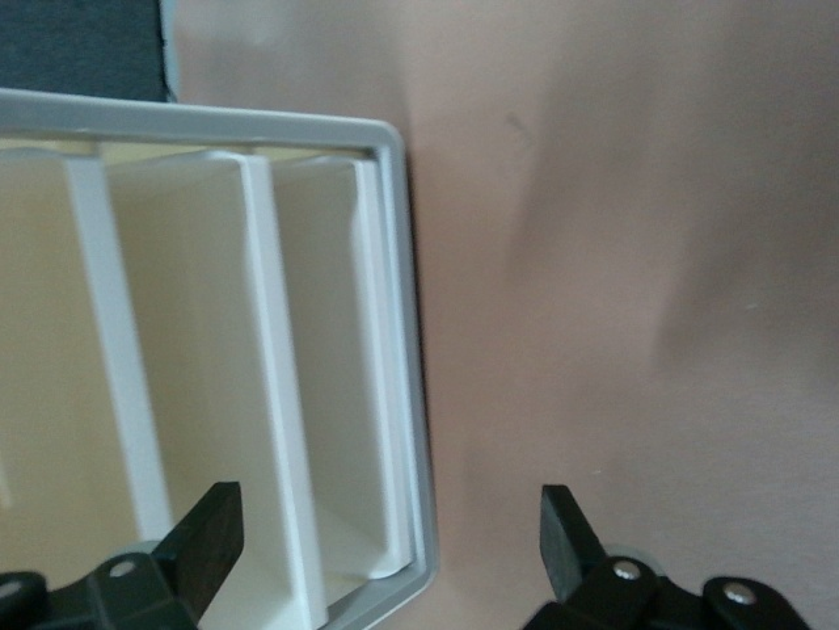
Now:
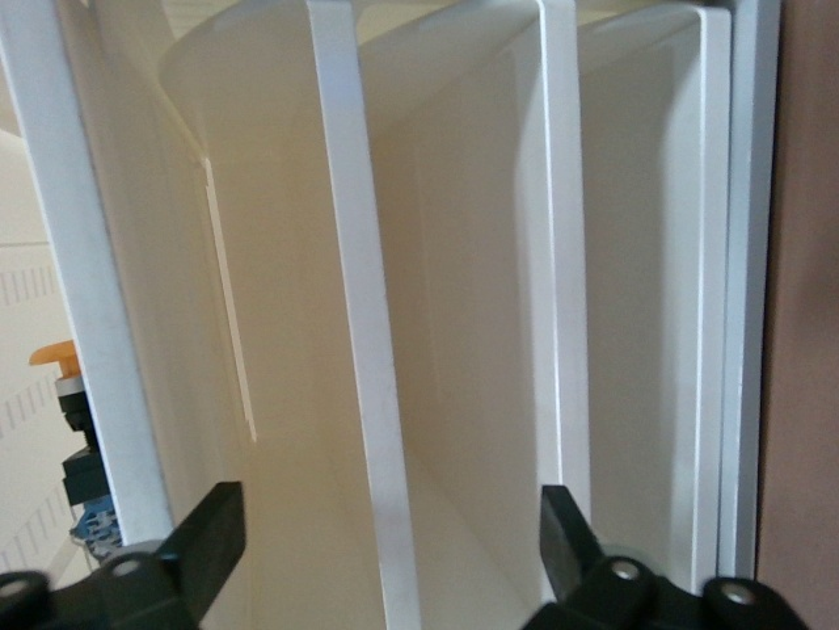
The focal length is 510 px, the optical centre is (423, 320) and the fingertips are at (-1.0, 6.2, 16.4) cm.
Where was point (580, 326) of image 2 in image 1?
[288, 369]
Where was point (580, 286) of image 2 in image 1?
[286, 344]
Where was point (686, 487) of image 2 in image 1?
[384, 467]
